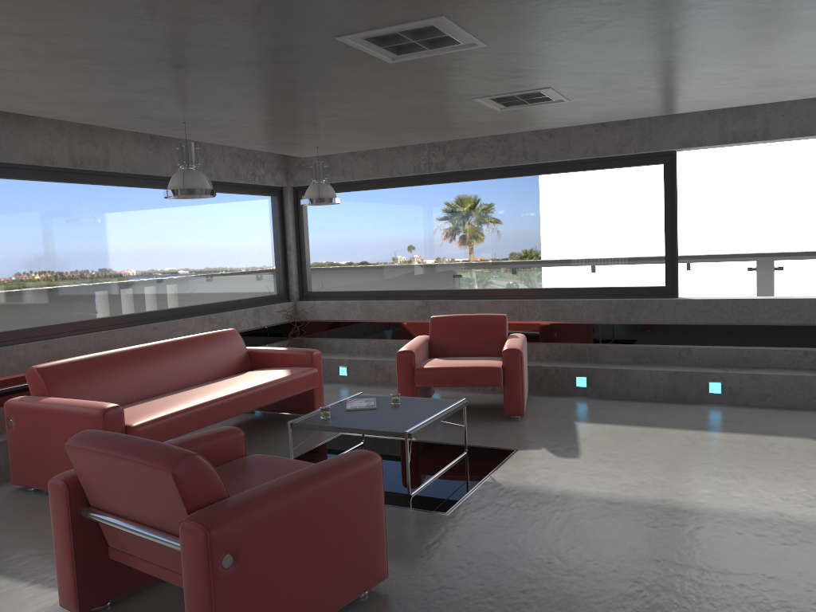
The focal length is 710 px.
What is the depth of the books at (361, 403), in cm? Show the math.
Edges: (345, 404), (376, 403)
Actual span ≈ 23.8 cm
Span in pixels = √((376 − 345)² + (404 − 403)²) = 31 px
Distance from the camera = focal length × actual span / span in pixels = 710 × 23.8 / 31 = 545.1 cm
